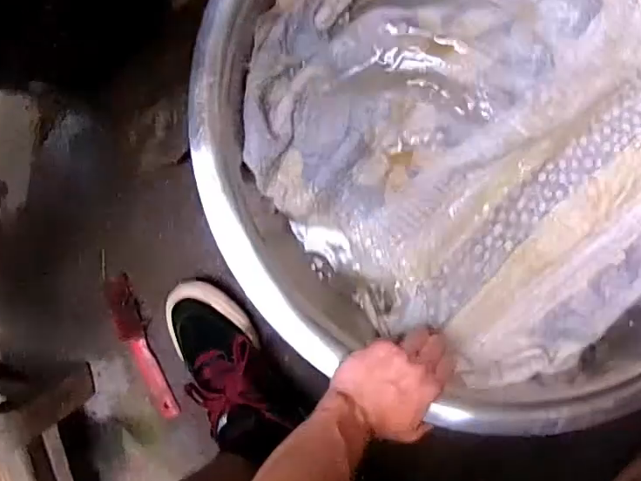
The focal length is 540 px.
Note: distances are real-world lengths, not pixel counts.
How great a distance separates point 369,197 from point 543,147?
19.8 centimetres

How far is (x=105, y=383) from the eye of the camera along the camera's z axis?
2.412 ft

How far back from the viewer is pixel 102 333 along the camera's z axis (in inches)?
28.29

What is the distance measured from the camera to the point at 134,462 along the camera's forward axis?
29.31 inches

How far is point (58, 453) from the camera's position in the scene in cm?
65.9

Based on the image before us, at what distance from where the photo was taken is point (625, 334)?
0.536m

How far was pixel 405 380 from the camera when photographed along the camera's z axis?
1.479 feet

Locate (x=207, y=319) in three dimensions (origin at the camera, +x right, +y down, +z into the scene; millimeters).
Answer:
(-143, 94, 648)

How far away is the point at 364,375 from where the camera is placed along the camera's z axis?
1.500 ft

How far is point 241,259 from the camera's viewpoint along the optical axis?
49.3 centimetres

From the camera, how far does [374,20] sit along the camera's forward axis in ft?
1.747

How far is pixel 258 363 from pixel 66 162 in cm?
40.0

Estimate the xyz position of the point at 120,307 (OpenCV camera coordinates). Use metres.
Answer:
(-0.287, 0.089, 0.716)

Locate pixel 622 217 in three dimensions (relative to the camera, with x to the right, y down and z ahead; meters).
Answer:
(0.320, -0.028, 0.504)
